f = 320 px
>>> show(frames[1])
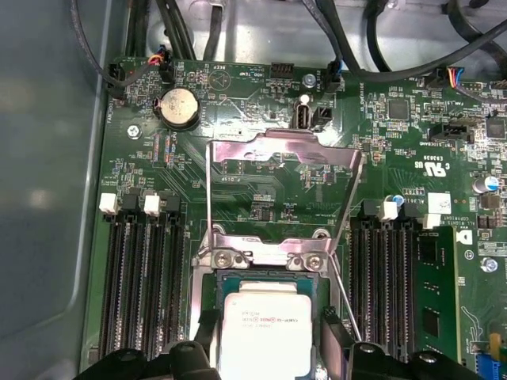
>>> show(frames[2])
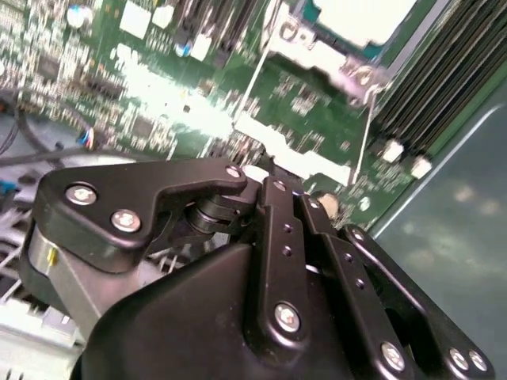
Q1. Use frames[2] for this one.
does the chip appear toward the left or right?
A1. left

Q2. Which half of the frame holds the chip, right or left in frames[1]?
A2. right

